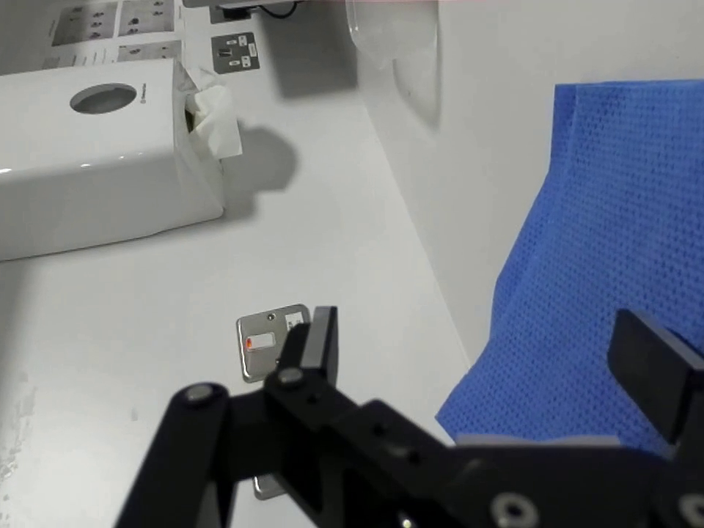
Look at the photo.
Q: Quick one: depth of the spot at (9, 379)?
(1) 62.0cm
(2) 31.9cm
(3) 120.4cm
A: 1
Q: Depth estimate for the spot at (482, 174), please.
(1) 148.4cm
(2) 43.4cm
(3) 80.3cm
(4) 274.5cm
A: 2
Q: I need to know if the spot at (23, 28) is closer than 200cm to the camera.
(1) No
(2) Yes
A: 2
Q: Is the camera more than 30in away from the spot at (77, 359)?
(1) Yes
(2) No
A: 2
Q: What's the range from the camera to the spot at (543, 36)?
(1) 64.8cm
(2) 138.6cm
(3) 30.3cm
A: 3
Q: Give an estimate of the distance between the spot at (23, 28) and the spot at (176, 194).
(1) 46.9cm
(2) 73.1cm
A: 2
